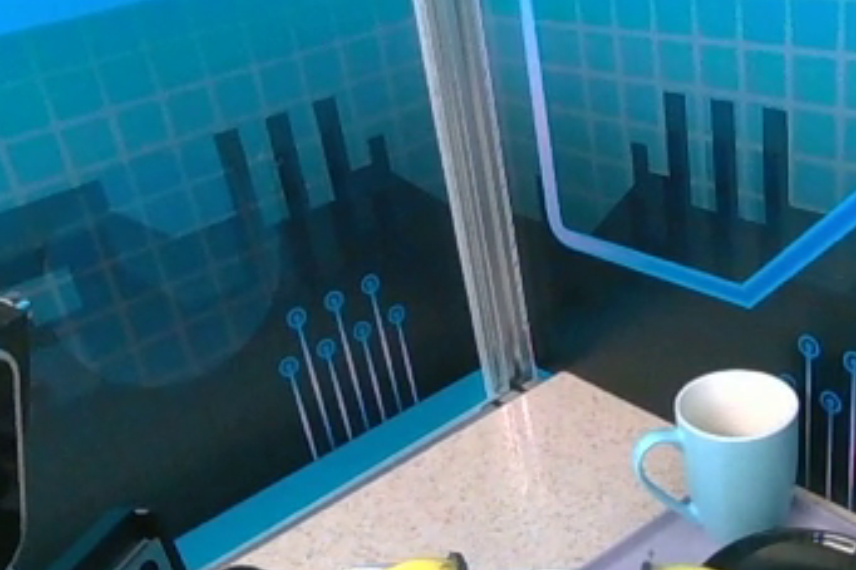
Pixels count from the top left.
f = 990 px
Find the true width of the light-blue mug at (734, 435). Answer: 10.1 cm
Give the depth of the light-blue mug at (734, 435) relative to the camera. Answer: 69.5 cm
